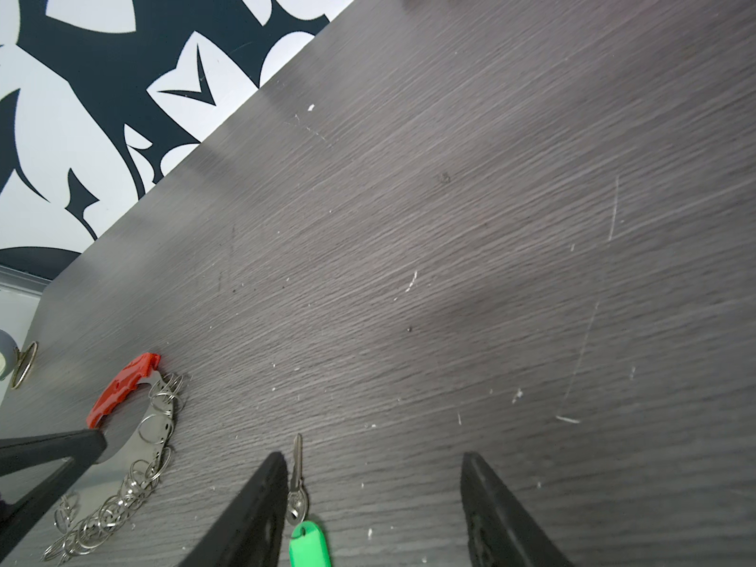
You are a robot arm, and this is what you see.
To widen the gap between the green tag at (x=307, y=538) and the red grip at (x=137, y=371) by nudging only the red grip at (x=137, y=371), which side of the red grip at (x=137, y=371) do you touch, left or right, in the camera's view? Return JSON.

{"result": "right"}

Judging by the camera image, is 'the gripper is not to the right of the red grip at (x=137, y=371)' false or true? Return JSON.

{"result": "false"}

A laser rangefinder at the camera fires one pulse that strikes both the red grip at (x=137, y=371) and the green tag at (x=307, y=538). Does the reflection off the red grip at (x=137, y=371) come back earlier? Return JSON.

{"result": "no"}

